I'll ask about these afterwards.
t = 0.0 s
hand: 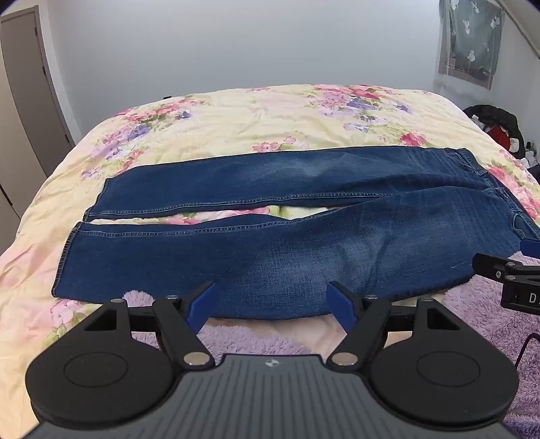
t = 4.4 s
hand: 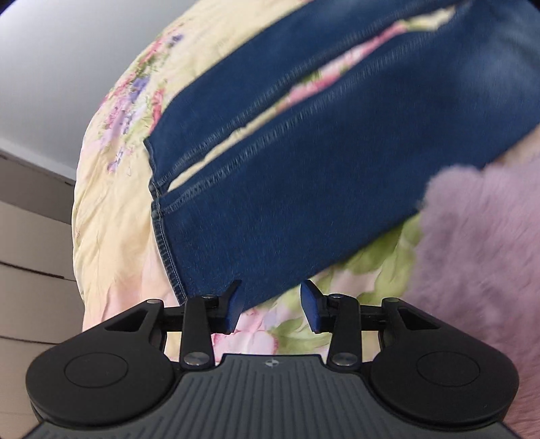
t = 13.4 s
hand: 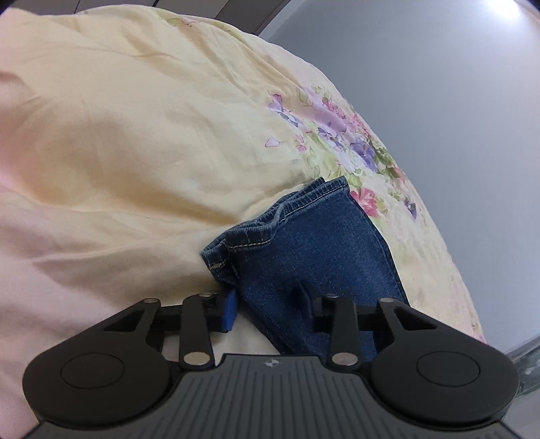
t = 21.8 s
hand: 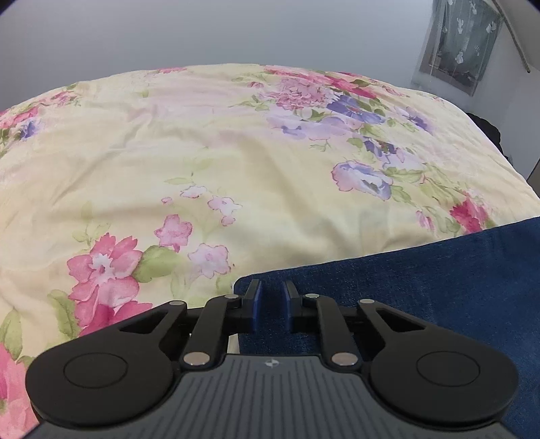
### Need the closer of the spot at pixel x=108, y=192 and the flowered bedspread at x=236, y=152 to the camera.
spot at pixel x=108, y=192

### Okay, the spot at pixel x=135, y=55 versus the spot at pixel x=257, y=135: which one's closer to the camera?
spot at pixel x=257, y=135

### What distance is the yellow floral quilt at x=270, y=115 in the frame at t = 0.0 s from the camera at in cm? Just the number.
74.8

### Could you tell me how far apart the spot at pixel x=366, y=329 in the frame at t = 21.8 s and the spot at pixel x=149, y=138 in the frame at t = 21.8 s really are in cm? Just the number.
31.5

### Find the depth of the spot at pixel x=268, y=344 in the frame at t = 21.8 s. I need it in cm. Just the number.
13.7

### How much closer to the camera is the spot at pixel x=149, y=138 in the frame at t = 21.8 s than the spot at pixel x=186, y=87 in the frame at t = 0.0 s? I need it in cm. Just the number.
165.1

